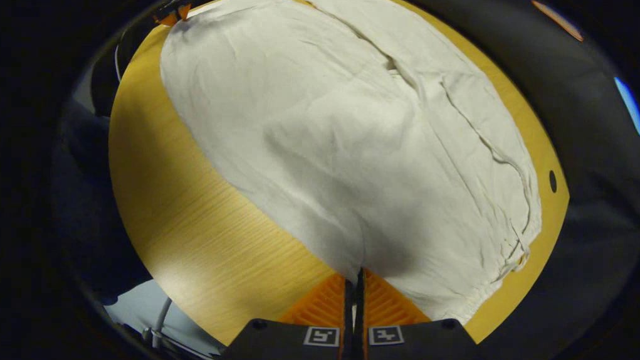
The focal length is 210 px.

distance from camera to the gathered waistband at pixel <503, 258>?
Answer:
Roughly 13.1 centimetres.
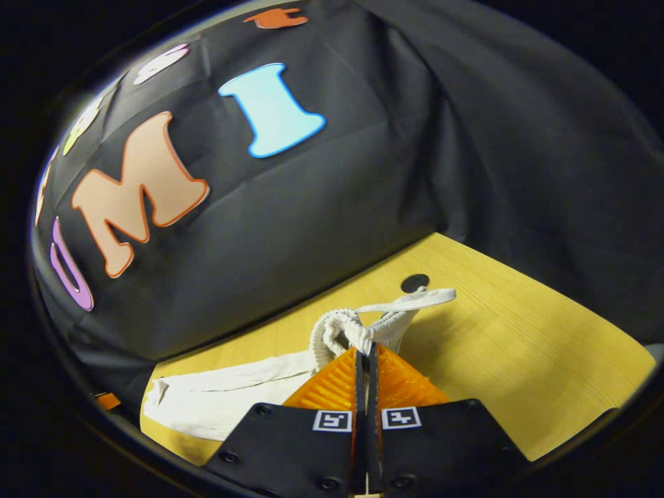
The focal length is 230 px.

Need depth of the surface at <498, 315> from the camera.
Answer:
Roughly 17.8 centimetres.
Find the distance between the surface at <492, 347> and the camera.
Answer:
Roughly 15.2 centimetres.
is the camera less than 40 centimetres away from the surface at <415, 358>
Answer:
Yes.
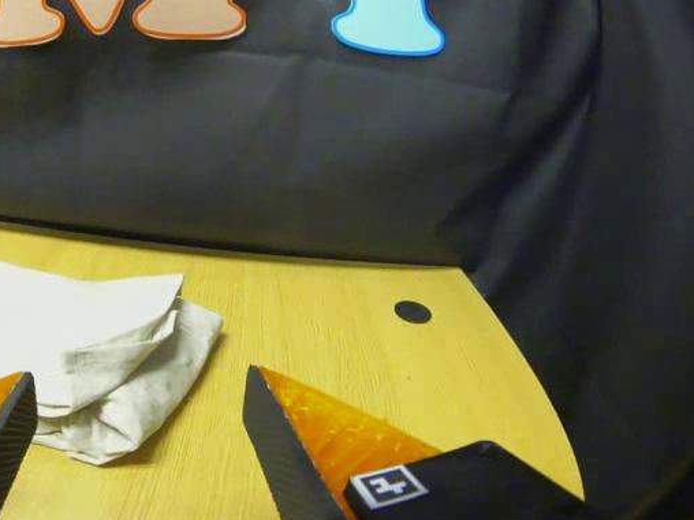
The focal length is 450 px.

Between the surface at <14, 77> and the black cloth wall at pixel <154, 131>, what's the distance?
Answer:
Roughly 23.1 centimetres.
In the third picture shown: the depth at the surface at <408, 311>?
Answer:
Roughly 61.3 centimetres.
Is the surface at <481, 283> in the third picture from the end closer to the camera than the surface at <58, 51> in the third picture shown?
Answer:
Yes.
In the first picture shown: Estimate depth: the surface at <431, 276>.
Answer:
Roughly 13.0 centimetres.
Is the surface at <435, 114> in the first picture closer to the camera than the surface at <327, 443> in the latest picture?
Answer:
No.
